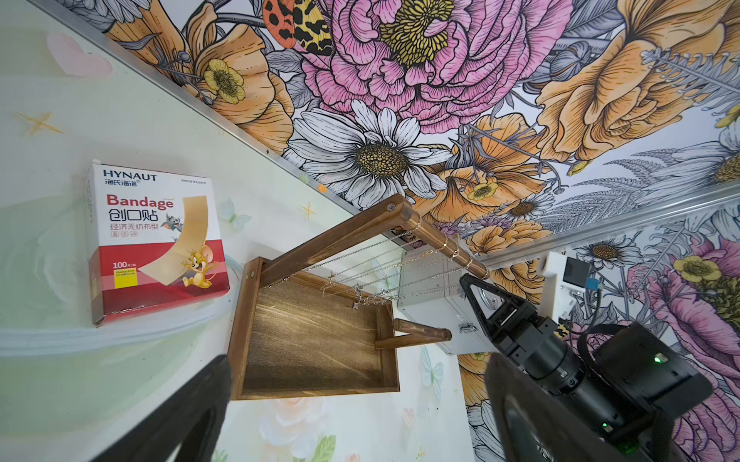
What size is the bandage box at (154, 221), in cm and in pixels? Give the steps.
True span ≈ 13.3 cm
Edge pixels: (151, 170), (161, 309)
Apparent span = sqrt((161 - 151)^2 + (309 - 170)^2) = 139 px
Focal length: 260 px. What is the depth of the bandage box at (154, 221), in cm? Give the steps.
Distance = focal length * true span / apparent span = 260 * 13.3 / 139 = 24.9 cm
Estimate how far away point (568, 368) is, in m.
0.298
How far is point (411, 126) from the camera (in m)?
0.454
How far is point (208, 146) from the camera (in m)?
0.382
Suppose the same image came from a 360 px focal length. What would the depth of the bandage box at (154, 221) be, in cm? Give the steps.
Distance = focal length * true span / apparent span = 360 * 13.3 / 139 = 34.4 cm
